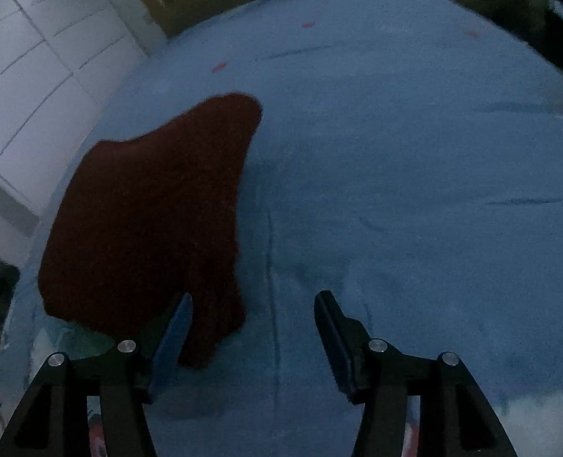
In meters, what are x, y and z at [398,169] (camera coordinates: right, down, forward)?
(0.102, -0.050, 0.202)

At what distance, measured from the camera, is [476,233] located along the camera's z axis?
0.493 feet

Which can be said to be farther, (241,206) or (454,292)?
(241,206)

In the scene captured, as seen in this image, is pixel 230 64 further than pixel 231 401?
Yes

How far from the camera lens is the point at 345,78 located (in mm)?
302

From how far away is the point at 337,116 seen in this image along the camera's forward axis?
0.261 metres

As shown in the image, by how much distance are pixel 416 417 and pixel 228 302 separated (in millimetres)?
146

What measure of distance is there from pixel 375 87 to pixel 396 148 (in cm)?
12.0

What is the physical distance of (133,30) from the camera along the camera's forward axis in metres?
1.251

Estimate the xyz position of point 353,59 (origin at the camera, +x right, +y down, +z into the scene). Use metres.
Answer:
(0.121, -0.265, 0.331)

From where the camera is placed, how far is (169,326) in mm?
87

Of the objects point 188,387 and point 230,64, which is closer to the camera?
point 188,387

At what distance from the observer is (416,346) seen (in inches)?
5.14

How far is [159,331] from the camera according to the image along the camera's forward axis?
82 millimetres

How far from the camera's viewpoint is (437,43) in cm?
30.6

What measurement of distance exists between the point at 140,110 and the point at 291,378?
62.5 centimetres

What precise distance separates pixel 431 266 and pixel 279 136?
7.97 inches

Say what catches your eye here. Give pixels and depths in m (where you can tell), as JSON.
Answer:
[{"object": "white panelled wall", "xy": [11, 67]}, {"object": "sheet", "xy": [387, 192], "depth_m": 0.194}]
